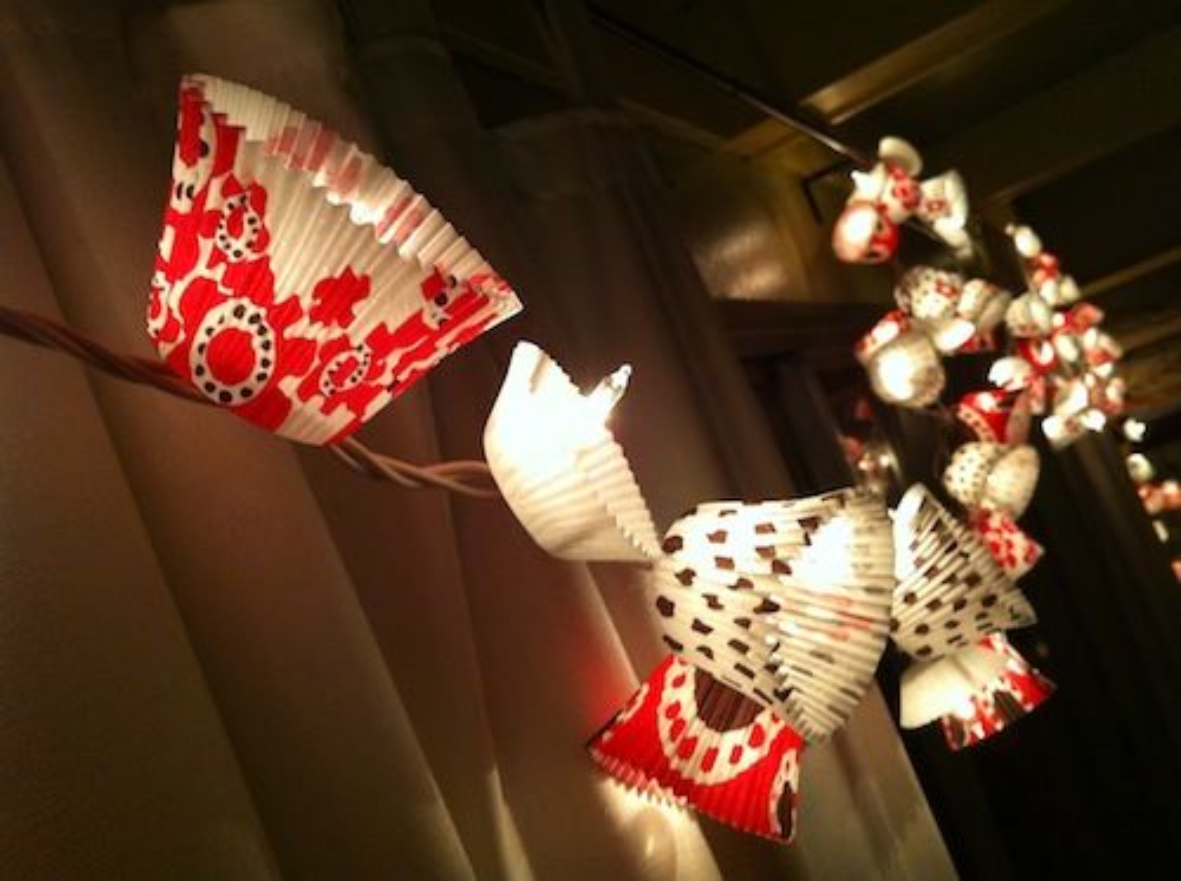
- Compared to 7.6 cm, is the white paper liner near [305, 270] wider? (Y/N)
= N
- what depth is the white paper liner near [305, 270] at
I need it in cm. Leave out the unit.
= 21.3
